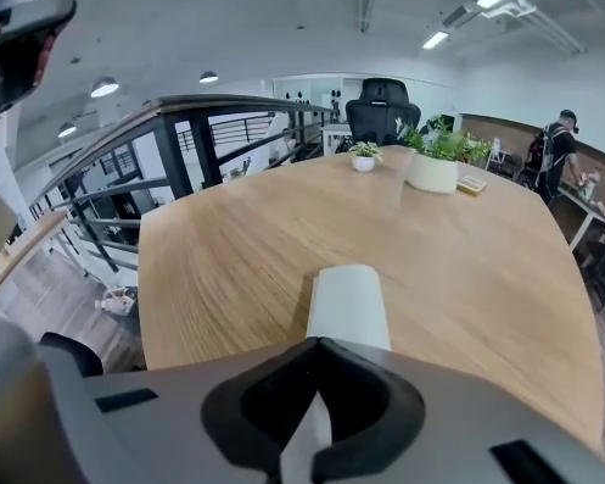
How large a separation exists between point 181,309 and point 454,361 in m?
0.26

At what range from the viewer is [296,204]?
339 millimetres

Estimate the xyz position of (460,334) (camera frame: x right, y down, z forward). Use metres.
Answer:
(0.140, 0.084, 0.119)

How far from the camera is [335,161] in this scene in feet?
1.94

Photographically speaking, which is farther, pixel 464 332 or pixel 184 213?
pixel 184 213

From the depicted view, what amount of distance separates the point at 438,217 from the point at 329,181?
10.23 inches

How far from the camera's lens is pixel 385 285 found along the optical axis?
0.18 meters

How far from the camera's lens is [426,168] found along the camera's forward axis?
0.34m

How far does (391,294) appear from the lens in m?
0.17

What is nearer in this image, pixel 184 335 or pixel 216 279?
pixel 184 335

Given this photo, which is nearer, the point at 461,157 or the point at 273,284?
the point at 273,284

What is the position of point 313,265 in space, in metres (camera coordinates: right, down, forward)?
(0.012, 0.027, 0.210)

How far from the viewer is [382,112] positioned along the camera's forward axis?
0.97 meters

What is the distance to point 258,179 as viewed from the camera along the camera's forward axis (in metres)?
0.49

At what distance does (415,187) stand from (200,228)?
46.3cm

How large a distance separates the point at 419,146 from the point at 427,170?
0.189ft

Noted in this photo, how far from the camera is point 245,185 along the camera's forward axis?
1.496ft

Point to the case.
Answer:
(348,302)
